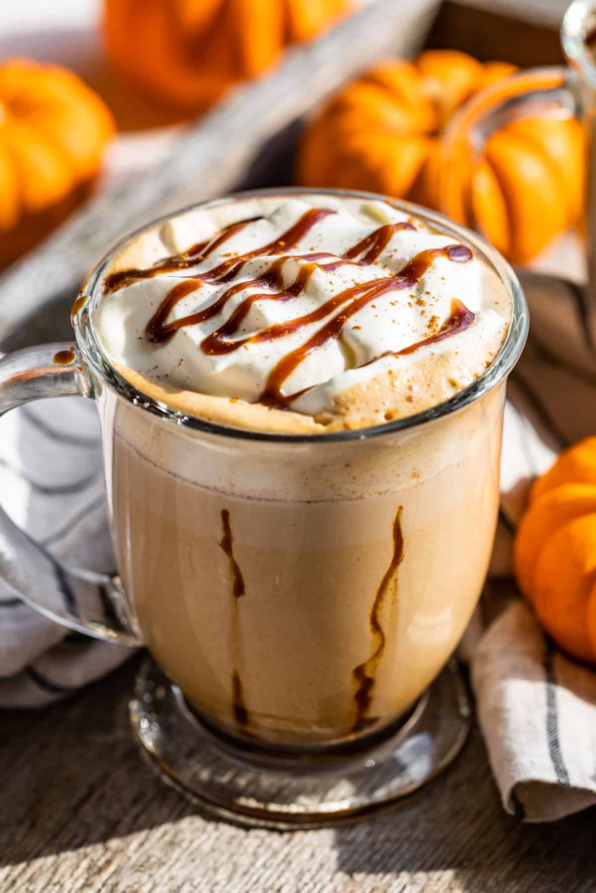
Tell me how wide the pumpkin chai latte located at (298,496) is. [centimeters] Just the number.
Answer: 7.7
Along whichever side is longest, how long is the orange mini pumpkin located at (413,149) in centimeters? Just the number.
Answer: 9.6
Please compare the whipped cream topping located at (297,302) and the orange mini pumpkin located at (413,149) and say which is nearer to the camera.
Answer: whipped cream topping
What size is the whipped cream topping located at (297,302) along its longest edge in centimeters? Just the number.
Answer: 8.1
